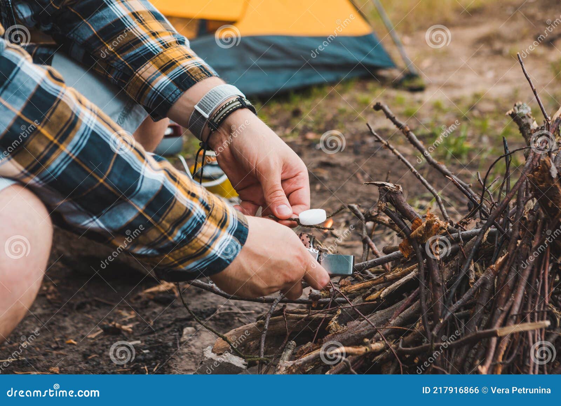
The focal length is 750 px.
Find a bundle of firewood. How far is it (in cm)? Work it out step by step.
Location: (436, 278)
Edge pixels: (259, 371), (560, 211)
Size in pixels = sqrt((560 - 259)^2 + (371 - 211)^2) = 341 px
Real size: about 32.9 cm
Distance = focal length * real size / size in pixels = 750 * 32.9 / 341 = 72.4 cm
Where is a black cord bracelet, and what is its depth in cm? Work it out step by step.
Location: (216, 125)
Edge pixels: (192, 175), (240, 97)
Size in pixels = sqrt((240 - 192)^2 + (175 - 97)^2) = 92 px
Real size: about 9.8 cm
Distance = focal length * real size / size in pixels = 750 * 9.8 / 92 = 79.9 cm
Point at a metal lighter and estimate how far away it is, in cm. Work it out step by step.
Location: (328, 258)
Edge pixels: (298, 235), (352, 273)
Size in pixels = sqrt((352 - 298)^2 + (273 - 235)^2) = 66 px
Real size: about 6.6 cm
Distance = focal length * real size / size in pixels = 750 * 6.6 / 66 = 75.0 cm
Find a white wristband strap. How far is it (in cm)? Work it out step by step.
Location: (210, 106)
Edge pixels: (189, 130), (231, 85)
Size in pixels = sqrt((231 - 189)^2 + (130 - 85)^2) = 62 px
Real size: about 6.6 cm
Distance = focal length * real size / size in pixels = 750 * 6.6 / 62 = 79.8 cm
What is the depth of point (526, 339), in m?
0.673
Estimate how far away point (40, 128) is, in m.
0.612
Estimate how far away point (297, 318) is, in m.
0.799
